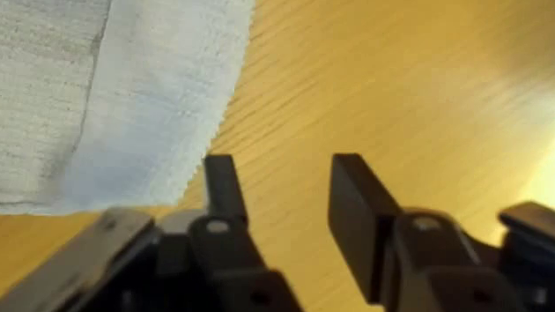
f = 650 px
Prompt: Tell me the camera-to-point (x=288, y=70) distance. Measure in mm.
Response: 307

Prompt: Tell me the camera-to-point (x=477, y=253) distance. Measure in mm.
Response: 135

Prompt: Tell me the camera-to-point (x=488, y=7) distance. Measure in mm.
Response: 328

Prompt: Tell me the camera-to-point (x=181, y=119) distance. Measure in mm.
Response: 273

